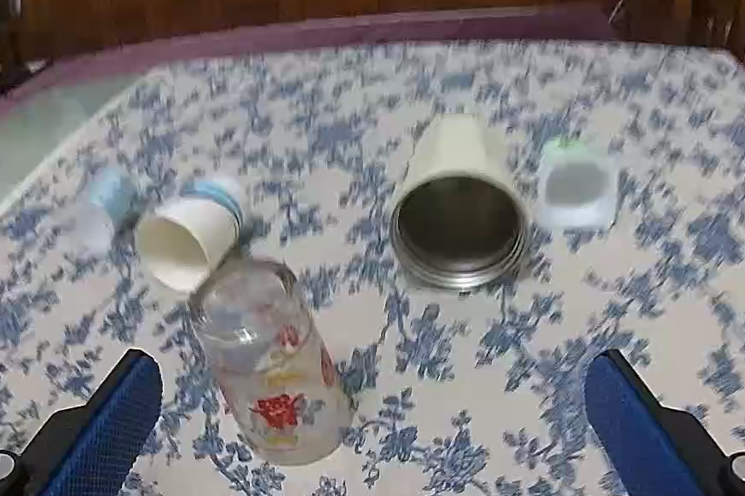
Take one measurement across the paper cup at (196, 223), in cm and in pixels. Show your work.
True size ≈ 10.0 cm
Edges: (151, 274), (233, 182)
Apparent size = √((233 - 151)² + (274 - 182)²) = 123 px
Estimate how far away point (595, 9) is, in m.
1.191
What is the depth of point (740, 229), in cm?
35.6
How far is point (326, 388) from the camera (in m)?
0.252
